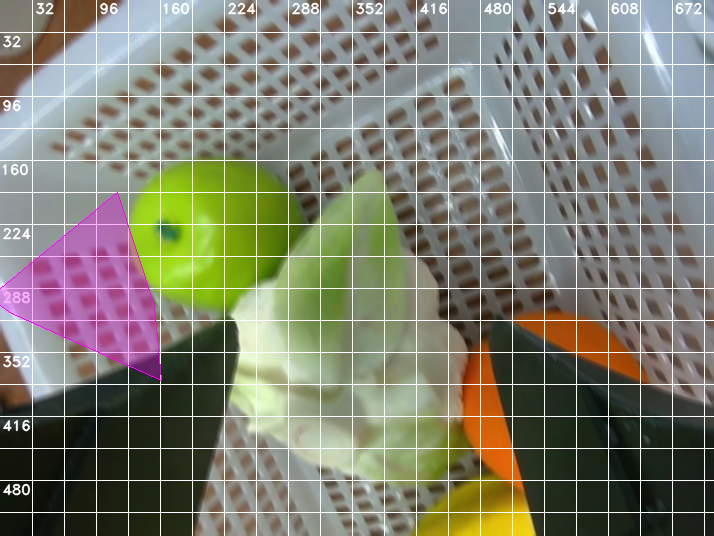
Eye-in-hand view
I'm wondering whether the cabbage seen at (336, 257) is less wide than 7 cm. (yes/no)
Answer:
no
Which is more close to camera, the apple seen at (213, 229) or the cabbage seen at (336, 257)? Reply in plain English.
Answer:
The cabbage is in front.
